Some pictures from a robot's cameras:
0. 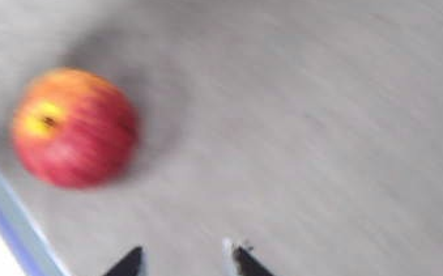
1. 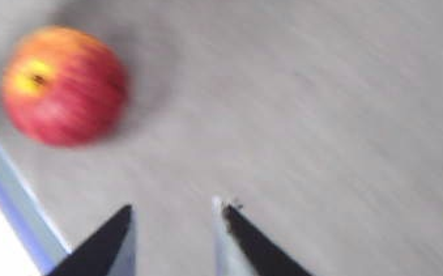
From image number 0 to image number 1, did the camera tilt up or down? Down
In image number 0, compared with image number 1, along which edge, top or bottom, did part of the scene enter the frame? Top
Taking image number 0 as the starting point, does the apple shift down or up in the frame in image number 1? Up
